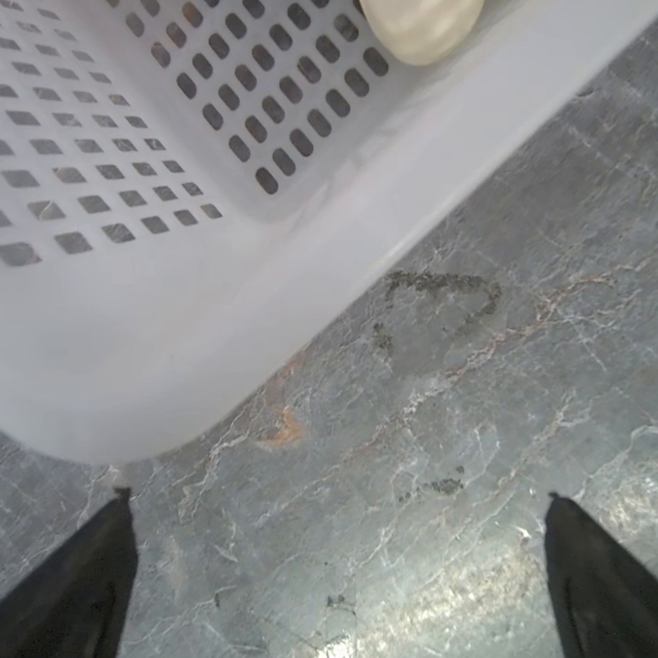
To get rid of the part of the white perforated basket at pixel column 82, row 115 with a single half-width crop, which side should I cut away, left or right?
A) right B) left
B) left
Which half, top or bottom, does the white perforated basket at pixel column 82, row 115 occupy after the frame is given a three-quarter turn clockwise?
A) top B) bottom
B) bottom
